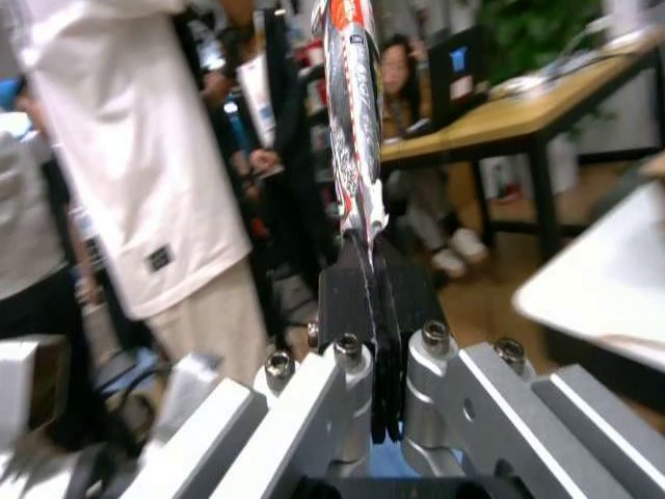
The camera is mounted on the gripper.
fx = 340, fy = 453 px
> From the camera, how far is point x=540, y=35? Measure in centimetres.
The camera is 200.3cm from point x=540, y=35.
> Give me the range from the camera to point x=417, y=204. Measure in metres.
Looks like 1.878m.
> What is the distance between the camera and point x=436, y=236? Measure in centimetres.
186.7cm or so.
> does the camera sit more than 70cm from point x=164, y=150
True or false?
False
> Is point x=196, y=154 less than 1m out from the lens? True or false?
True
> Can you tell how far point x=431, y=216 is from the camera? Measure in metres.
About 1.846m.
